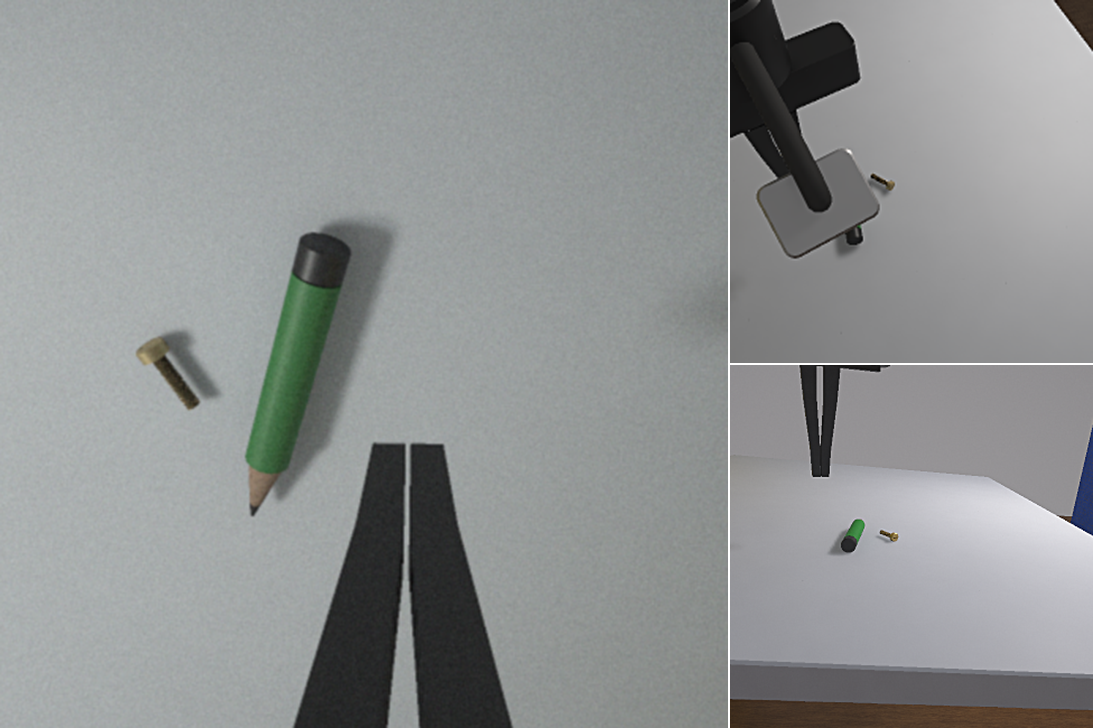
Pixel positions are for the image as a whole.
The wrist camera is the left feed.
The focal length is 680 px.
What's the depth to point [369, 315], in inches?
9.7 in from the camera.
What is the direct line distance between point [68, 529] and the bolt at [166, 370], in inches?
Roughly 4.3 in.
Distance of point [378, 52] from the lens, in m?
Maybe 0.204 m.
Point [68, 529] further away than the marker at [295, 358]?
Yep.
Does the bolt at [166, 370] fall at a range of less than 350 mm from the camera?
Yep.
